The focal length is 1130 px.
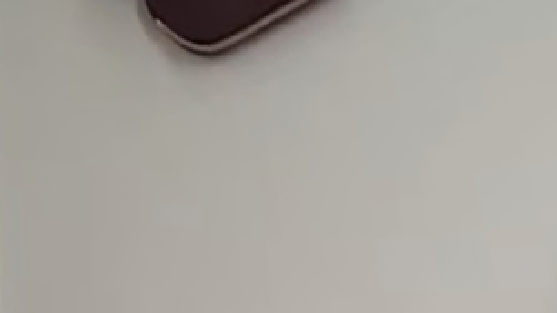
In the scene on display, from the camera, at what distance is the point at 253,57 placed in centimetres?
65.5

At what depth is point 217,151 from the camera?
2.276ft

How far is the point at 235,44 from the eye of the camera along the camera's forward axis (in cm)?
65.3

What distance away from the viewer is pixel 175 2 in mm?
656

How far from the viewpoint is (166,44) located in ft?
2.198

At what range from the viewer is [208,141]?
69.1 centimetres

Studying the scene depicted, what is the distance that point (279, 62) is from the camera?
66.0 centimetres

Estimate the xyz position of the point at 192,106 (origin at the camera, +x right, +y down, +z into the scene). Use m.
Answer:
(-0.051, -0.030, 0.683)

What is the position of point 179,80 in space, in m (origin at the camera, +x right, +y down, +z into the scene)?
(-0.058, -0.045, 0.678)

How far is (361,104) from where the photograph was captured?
2.209 ft

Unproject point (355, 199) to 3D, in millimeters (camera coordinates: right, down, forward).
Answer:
(47, 26, 692)

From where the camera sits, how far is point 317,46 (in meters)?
0.666

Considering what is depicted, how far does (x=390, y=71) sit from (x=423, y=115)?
1.37 inches
